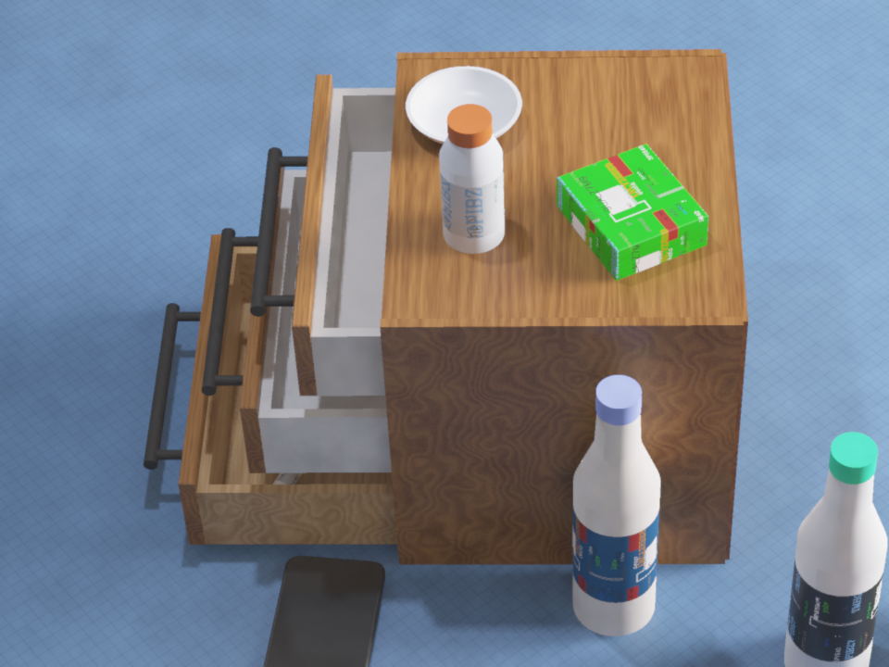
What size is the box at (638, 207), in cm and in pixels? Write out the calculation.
Physical size ≈ 7.9 cm
Edges: (578, 232), (686, 189)
Apparent size = √((686 - 578)² + (232 - 189)²) = 116 px
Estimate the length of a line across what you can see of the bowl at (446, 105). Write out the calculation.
Physical size ≈ 8.2 cm
Edges: (406, 110), (519, 97)
Apparent size = √((519 - 406)² + (110 - 97)²) = 114 px
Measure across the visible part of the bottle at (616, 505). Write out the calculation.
Physical size ≈ 5.8 cm
Edges: (573, 505), (658, 505)
Apparent size = 658 - 573 = 85 px
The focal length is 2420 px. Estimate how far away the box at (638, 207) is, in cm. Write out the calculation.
Distance = focal length · physical size / apparent size = 2420 · 7.9 / 116 = 164.8 cm
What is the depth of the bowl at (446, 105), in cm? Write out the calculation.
Distance = focal length · physical size / apparent size = 2420 · 8.2 / 114 = 174.1 cm
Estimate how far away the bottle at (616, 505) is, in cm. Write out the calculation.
Distance = focal length · physical size / apparent size = 2420 · 5.8 / 85 = 165.1 cm
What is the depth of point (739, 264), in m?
1.644
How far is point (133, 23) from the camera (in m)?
2.249
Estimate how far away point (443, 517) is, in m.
1.760
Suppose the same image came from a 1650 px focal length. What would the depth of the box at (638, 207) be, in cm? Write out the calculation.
Distance = focal length · physical size / apparent size = 1650 · 7.9 / 116 = 112.4 cm
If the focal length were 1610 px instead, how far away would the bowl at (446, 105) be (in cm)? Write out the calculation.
Distance = focal length · physical size / apparent size = 1610 · 8.2 / 114 = 115.8 cm
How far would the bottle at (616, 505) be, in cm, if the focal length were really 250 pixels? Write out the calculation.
Distance = focal length · physical size / apparent size = 250 · 5.8 / 85 = 17.1 cm
